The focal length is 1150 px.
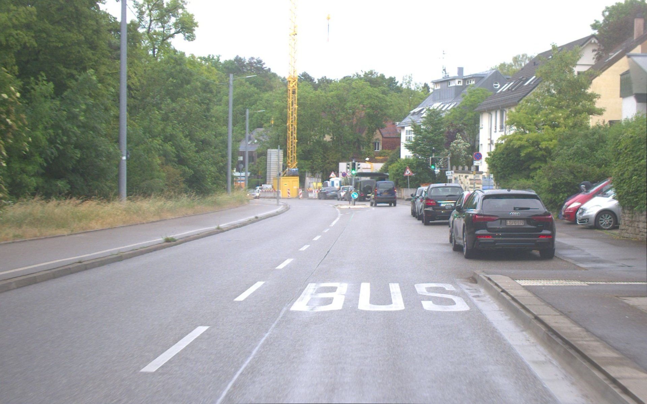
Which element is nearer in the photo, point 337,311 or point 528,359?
point 528,359

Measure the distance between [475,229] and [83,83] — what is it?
74.5ft

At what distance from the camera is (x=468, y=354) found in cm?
1054

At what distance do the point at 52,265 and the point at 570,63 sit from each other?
43.9m

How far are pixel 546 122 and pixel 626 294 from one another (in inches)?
1738

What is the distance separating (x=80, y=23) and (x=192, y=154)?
714 inches

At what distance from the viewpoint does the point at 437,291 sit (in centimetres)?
1702

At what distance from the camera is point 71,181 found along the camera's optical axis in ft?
135

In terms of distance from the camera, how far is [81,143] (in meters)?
40.6

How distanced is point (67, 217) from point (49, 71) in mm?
11610

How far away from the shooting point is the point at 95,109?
41.4 meters

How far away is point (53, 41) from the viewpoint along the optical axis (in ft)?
138

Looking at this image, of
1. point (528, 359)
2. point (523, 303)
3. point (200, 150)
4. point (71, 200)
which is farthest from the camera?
point (200, 150)

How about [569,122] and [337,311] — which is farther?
[569,122]

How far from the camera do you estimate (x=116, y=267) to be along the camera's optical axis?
21.4 m

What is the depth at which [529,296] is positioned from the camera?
1444 centimetres

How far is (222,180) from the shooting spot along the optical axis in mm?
71682

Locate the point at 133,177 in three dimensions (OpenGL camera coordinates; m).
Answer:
(-7.01, 0.74, -43.07)

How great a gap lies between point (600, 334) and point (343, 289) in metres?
7.00

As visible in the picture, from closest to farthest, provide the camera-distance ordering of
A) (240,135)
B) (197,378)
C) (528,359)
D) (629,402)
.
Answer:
(629,402), (197,378), (528,359), (240,135)

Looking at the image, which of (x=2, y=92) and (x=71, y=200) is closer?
(x=2, y=92)

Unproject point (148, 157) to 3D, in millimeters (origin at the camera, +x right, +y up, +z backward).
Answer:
(-7809, 1813, -52098)

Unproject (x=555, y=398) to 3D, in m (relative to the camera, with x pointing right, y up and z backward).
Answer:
(1.70, -1.45, -8.38)
